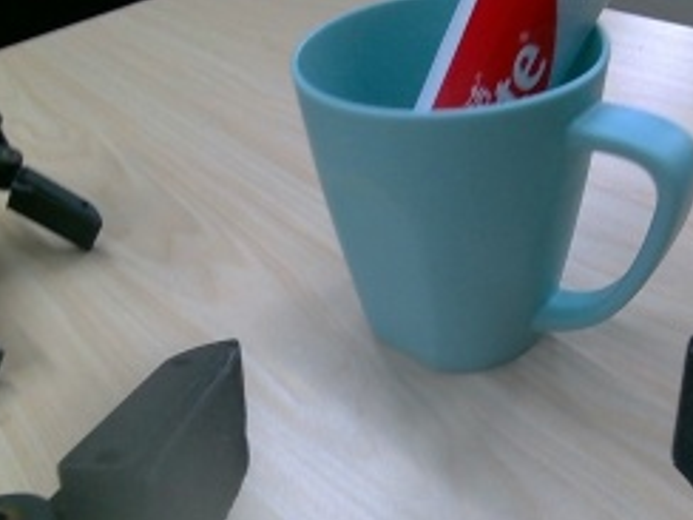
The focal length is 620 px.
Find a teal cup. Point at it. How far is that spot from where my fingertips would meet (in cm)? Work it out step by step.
Where the fingertips would meet: at (456, 384), depth ≈ 11.2 cm
Teal cup: at (453, 186), depth ≈ 15.5 cm
Ahead = object depth - fingertip depth = 15.5 - 11.2 = 4.3 cm
Right of the fingertips ≈ 0.3 cm
Down from the fingertips ≈ -4.7 cm
Distance = √(ahead² + right² + down²) = √(4.3² + 0.3² + (-4.7)²) = 6.4 cm
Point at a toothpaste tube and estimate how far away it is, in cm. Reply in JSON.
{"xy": [515, 35], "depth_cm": 16.0}
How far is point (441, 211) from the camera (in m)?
0.161
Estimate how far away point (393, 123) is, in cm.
14.4
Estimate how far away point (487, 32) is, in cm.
16.1
